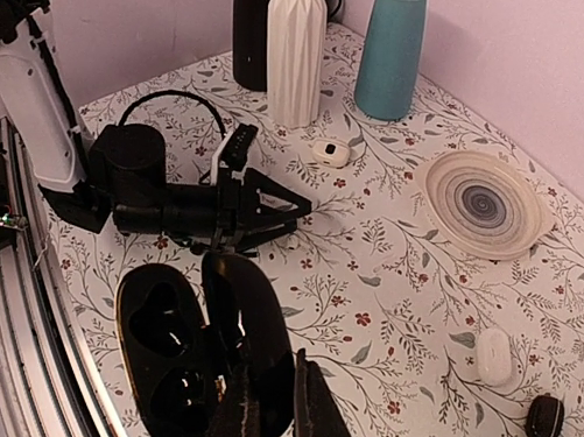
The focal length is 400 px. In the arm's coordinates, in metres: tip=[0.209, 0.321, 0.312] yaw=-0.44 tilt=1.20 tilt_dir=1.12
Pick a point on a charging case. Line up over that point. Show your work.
Charging case: at (178, 354)
Where the gripper would land: (277, 378)
Error right in the image ≈ -0.025 m
Error up in the image ≈ 0.004 m
Image right, in the arm's axes = (cos(yaw), sin(yaw)) = (cos(-0.44), sin(-0.44)) = (0.905, -0.426)
Image up, in the arm's axes = (-sin(yaw), cos(yaw)) = (0.426, 0.905)
Move = error right × image right + error up × image up = -0.025 × (0.905, -0.426) + 0.004 × (0.426, 0.905) = (-0.021, 0.014) m
Target = tip + move = (0.209, 0.321) + (-0.021, 0.014) = (0.188, 0.335) m
Length of the move = √((-0.021)² + 0.014²) = 0.025 m
Lined up before the move (within 0.02 m)? 0.025 ≥ 0.02, so no
